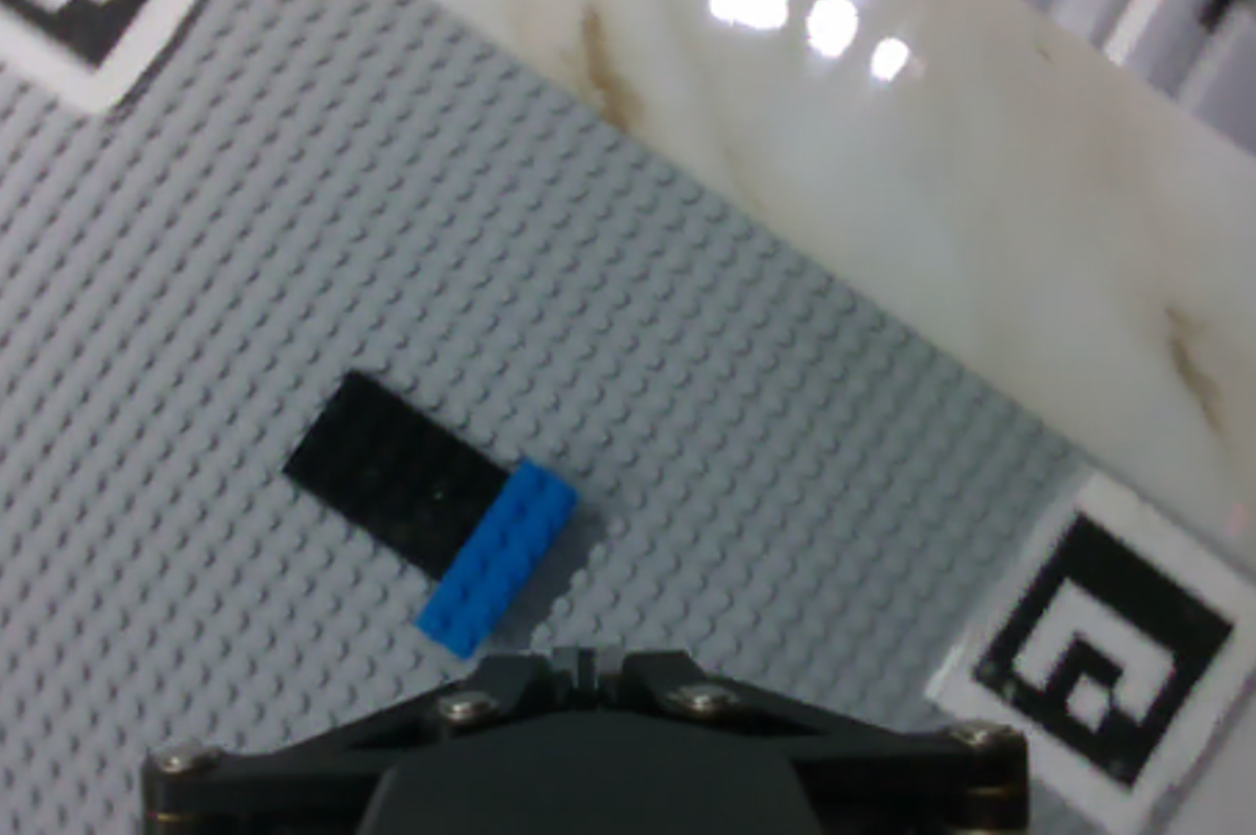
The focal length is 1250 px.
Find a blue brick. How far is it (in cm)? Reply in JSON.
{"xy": [499, 557], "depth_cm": 30.5}
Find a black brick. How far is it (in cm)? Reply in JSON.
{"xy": [388, 474], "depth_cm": 30.9}
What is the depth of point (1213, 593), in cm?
32.2
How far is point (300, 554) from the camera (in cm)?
31.1
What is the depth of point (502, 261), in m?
0.317
